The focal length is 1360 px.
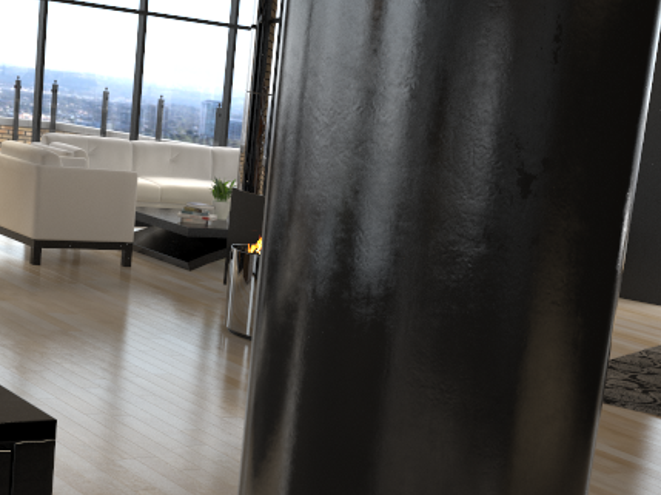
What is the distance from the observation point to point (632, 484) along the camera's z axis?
6.00 m

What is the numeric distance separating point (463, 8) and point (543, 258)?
0.58 meters

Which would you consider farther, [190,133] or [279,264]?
[190,133]

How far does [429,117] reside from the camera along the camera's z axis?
9.99 ft

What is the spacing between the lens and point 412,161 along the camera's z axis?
3.06 metres

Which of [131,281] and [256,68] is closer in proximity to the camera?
[256,68]

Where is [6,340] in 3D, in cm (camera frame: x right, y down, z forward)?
(-179, 52, 768)

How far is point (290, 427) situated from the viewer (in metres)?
3.24

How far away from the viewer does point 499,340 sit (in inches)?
122

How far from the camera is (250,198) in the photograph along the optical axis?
1025cm

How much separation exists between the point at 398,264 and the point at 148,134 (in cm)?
1074

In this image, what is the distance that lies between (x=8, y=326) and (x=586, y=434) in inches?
214

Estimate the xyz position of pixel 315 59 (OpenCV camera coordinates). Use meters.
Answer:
(-0.03, -0.42, 3.17)

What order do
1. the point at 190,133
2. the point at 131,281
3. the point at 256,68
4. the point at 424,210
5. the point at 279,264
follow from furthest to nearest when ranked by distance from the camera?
the point at 190,133 → the point at 131,281 → the point at 256,68 → the point at 279,264 → the point at 424,210

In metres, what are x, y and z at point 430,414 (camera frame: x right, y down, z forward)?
(0.23, 0.38, 3.11)

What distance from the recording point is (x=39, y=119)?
1290 centimetres

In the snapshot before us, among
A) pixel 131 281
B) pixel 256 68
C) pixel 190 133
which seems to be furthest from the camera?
pixel 190 133

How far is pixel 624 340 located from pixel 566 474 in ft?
23.1

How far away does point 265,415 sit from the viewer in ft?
10.8

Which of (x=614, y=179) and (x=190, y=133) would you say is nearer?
(x=614, y=179)

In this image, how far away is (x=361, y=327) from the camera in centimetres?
313

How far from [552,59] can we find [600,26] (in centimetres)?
13

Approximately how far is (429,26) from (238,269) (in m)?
5.55
